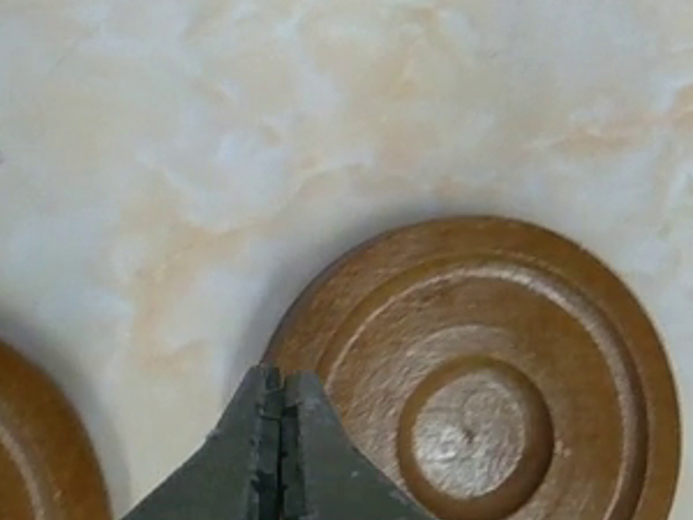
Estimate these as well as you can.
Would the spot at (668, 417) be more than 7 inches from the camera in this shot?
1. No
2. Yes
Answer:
2.
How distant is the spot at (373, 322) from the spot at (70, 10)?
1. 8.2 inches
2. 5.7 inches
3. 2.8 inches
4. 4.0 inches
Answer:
4.
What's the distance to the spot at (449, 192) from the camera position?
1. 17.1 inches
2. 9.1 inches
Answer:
2.
